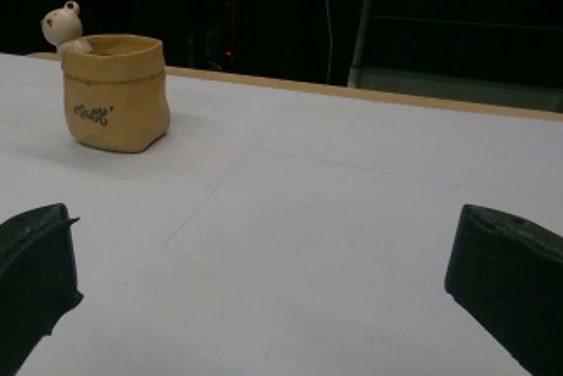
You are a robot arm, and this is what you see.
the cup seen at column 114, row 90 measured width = 7.9 cm.
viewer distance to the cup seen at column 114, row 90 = 27.6 cm.
